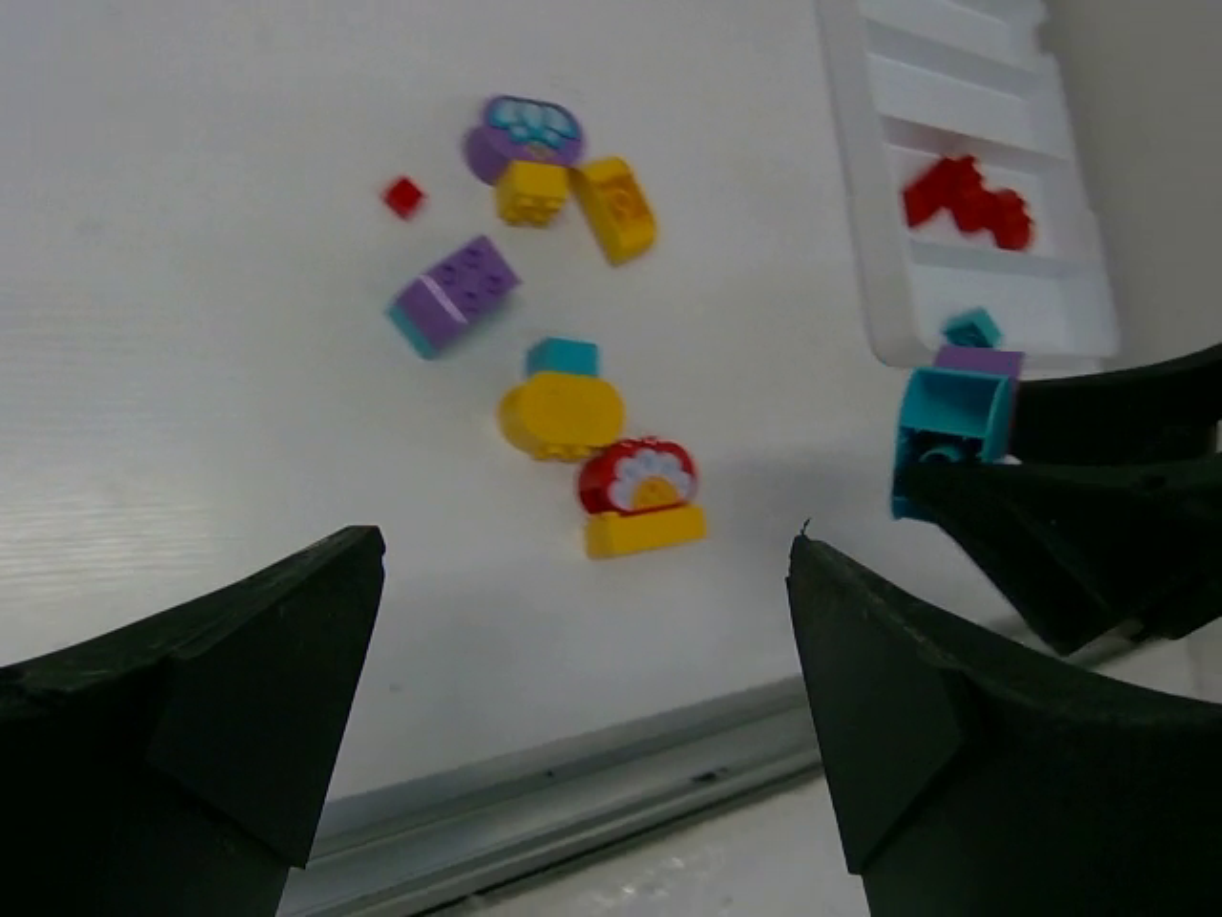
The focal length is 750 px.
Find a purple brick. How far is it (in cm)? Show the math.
Position in the image: (464, 287)
Endpoints: (412, 327), (502, 259)
Size in pixels = sqrt((502 - 412)^2 + (327 - 259)^2) = 113 px
Real size ≈ 5.7 cm
Depth = focal length * real size / size in pixels = 750 * 5.7 / 113 = 37.8 cm
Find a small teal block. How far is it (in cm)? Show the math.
Position in the image: (558, 354)
Endpoints: (525, 358), (598, 356)
Size in pixels = sqrt((598 - 525)^2 + (358 - 356)^2) = 73 px
Real size ≈ 4.0 cm
Depth = focal length * real size / size in pixels = 750 * 4.0 / 73 = 41.1 cm
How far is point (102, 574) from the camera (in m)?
0.31
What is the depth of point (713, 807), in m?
0.44
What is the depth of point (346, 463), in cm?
36.9
